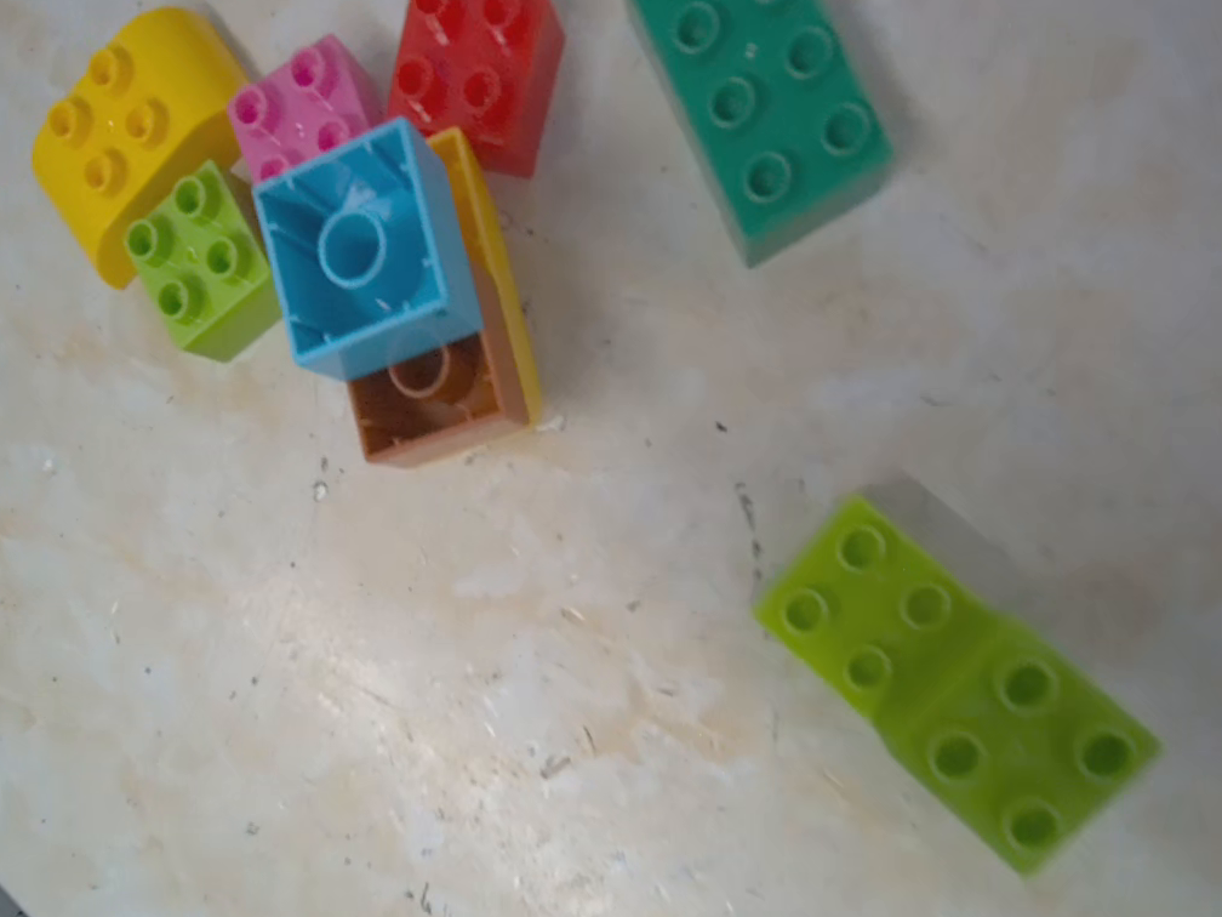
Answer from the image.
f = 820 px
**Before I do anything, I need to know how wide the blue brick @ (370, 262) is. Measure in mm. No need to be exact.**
35

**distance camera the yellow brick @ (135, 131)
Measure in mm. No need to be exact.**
200

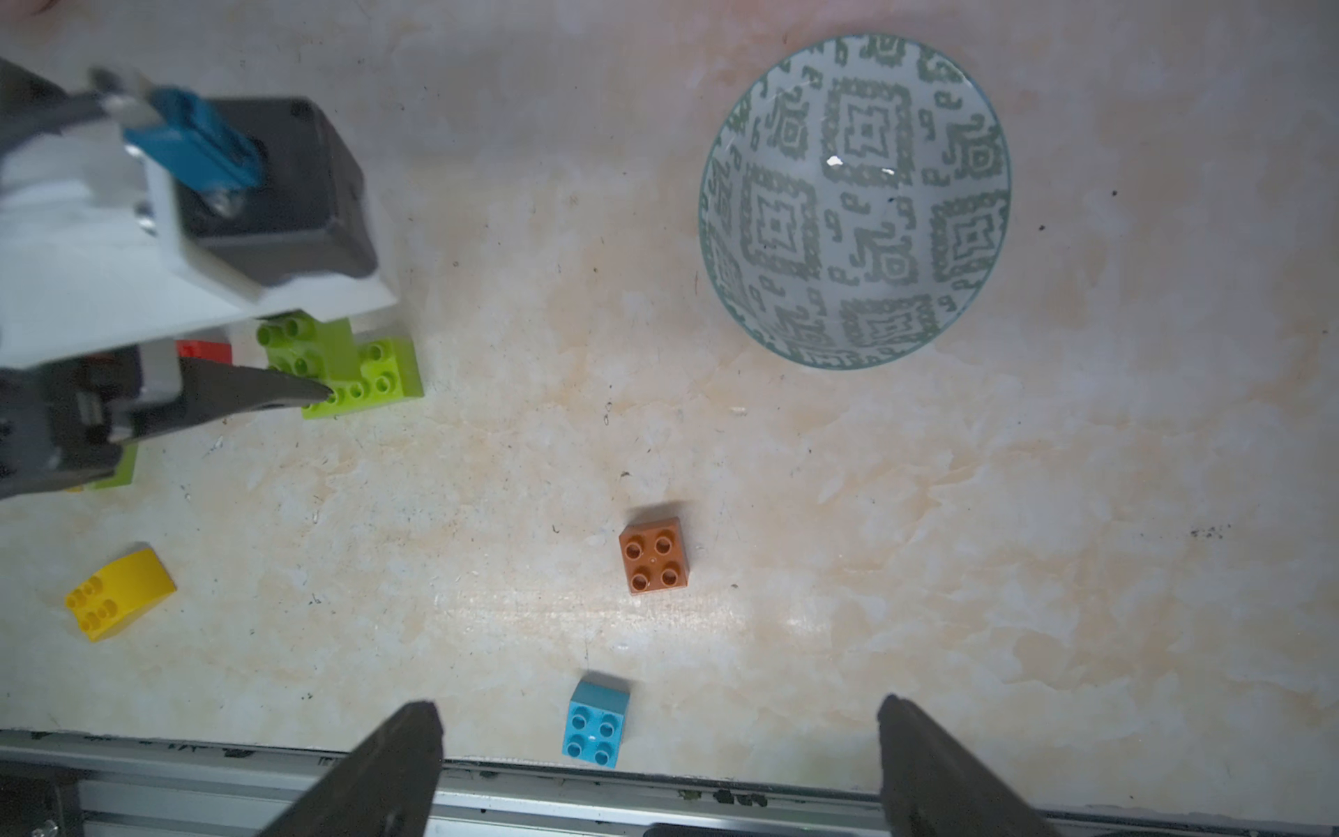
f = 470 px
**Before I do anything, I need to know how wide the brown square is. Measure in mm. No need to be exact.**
32

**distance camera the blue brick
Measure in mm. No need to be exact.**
259

